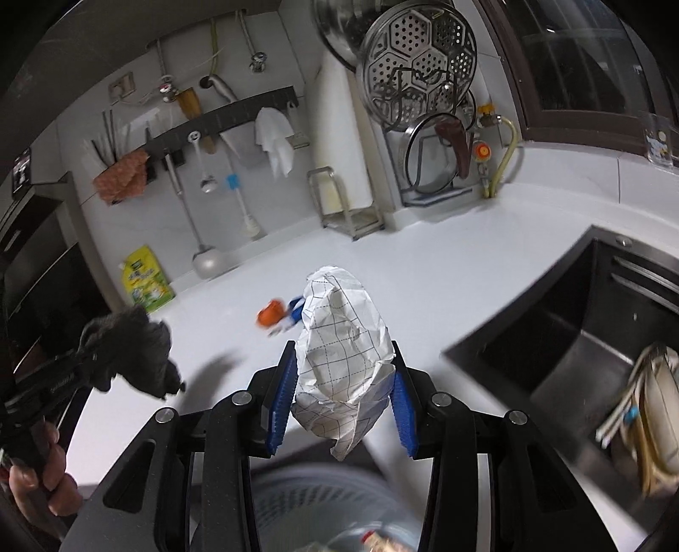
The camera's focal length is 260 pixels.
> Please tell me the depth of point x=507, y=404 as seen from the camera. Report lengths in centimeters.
15.3
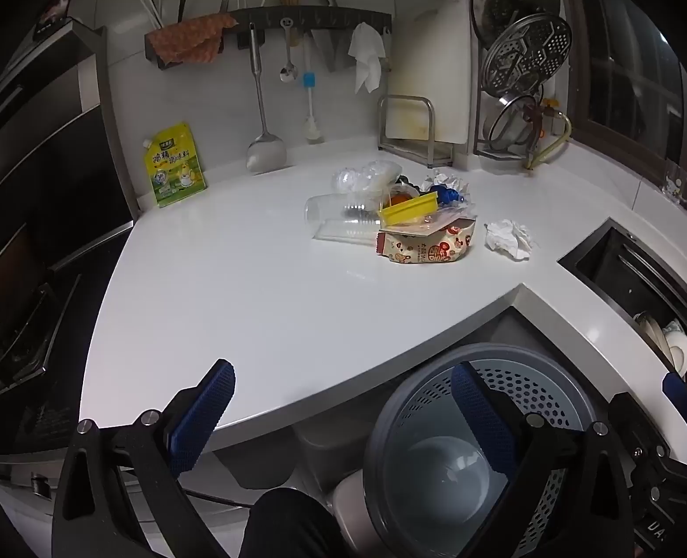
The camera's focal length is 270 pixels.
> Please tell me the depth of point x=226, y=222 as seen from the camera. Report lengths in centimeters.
40.4
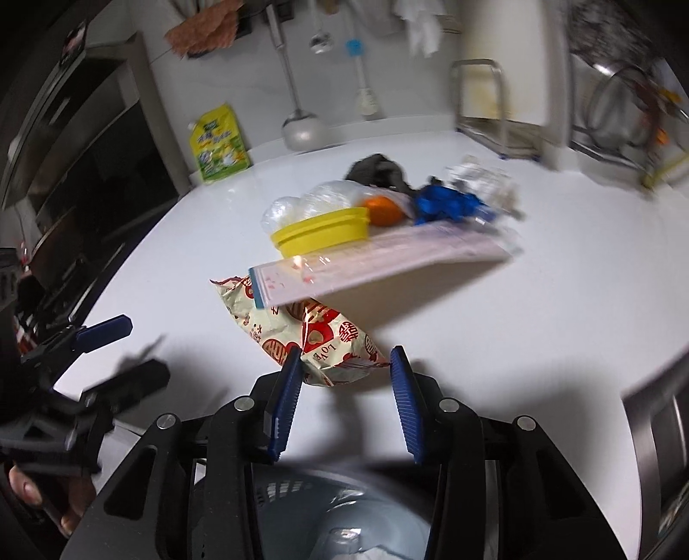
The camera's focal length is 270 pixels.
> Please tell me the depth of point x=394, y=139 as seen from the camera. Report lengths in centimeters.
47.6
